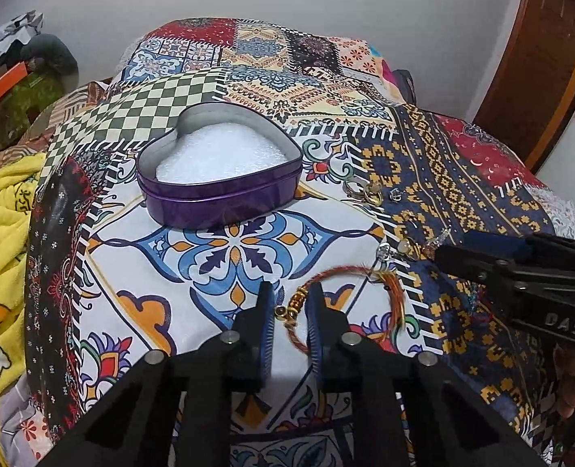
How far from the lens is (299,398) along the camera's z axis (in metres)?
0.090

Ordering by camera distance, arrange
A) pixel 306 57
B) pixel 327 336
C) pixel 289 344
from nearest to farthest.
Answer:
pixel 327 336, pixel 289 344, pixel 306 57

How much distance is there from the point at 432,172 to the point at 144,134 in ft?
0.912

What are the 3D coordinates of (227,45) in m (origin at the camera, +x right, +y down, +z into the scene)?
(-0.156, -0.480, 0.490)

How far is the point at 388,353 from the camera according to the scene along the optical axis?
0.071m

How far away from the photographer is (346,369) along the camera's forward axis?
68 mm

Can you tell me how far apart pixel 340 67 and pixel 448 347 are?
2.205 ft

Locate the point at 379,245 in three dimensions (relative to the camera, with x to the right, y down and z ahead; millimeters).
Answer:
(59, 8, 152)

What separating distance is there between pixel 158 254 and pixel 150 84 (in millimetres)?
216

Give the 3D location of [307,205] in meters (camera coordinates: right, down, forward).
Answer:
(0.013, -0.018, 0.165)

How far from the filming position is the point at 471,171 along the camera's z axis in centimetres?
21.3

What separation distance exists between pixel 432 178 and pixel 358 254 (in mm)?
140

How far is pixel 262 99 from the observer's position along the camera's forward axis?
0.691 feet

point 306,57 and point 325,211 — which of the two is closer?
point 325,211

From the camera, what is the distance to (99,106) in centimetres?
21.9

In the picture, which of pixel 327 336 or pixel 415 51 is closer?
pixel 327 336

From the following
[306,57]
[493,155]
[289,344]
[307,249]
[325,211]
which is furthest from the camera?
[306,57]

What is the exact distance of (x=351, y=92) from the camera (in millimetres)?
267

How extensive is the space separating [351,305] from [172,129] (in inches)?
6.17

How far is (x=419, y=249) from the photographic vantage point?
0.158 m

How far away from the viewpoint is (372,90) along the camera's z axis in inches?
21.37

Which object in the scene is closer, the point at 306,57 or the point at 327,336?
the point at 327,336

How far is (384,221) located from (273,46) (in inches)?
23.53
